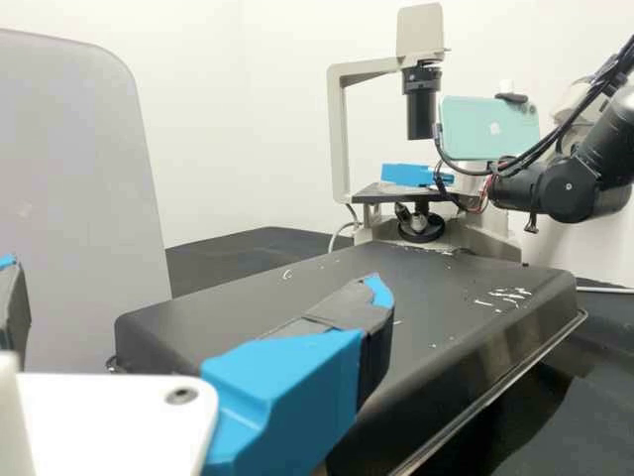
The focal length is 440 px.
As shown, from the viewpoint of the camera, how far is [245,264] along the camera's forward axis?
97.6 cm

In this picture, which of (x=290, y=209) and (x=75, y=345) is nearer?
(x=75, y=345)

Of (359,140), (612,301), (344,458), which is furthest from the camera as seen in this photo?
(359,140)

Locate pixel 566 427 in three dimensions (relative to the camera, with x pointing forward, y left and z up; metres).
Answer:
(0.363, -0.203, -0.152)

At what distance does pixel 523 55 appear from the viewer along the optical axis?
2.727 ft

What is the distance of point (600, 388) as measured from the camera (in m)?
0.413

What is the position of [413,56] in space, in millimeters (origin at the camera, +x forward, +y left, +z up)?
(656, -145, 269)

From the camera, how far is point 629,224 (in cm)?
73.0

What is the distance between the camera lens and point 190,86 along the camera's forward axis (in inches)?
47.73

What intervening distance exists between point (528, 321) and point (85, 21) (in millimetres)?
1095

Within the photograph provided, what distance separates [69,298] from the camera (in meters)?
0.389

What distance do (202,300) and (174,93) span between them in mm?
921

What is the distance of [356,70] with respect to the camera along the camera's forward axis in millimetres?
697

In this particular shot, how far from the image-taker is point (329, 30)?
3.683ft

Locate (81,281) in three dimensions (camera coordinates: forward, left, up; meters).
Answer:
(0.396, 0.206, -0.037)

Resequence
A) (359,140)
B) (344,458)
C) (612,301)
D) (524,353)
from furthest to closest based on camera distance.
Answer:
(359,140)
(612,301)
(524,353)
(344,458)

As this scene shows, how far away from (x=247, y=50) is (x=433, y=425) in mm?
1278

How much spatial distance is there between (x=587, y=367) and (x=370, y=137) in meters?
0.777

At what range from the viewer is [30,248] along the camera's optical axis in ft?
1.200

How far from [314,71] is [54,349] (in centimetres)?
98.8

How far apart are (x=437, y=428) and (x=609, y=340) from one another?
13.21 inches

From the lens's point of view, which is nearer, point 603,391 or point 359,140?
point 603,391
